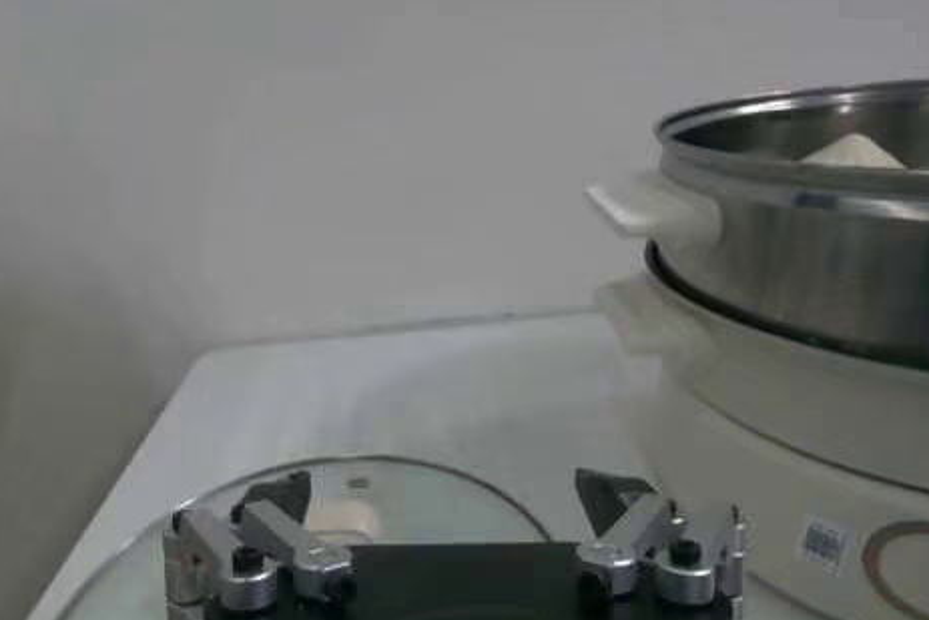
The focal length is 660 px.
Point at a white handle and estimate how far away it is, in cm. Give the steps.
Location: (657, 209)
Endpoints: (590, 203), (718, 209)
Size in pixels = √((718 − 590)² + (209 − 203)²) = 128 px
True size ≈ 6.4 cm
Distance from the camera = focal length × true size ÷ size in pixels = 660 × 6.4 ÷ 128 = 33.0 cm
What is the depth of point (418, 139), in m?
0.610
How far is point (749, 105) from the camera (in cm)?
41.0
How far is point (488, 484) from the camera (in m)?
0.427
